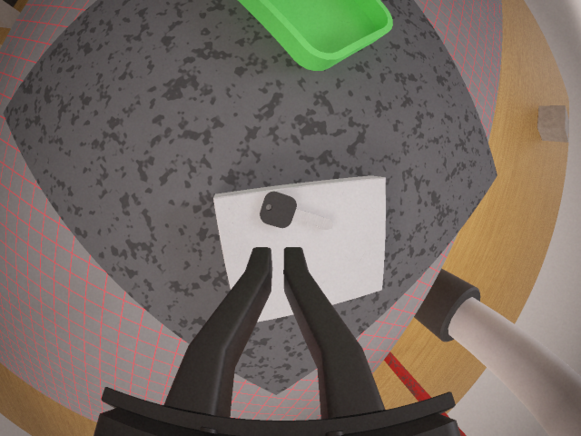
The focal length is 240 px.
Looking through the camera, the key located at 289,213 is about fifteen centimetres away.
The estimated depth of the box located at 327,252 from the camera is seventeen centimetres.
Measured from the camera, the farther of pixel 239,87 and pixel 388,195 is pixel 388,195.
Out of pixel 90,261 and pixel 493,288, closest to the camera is pixel 90,261.
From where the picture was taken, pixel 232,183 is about sixteen centimetres away.
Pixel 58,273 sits fourteen centimetres from the camera.
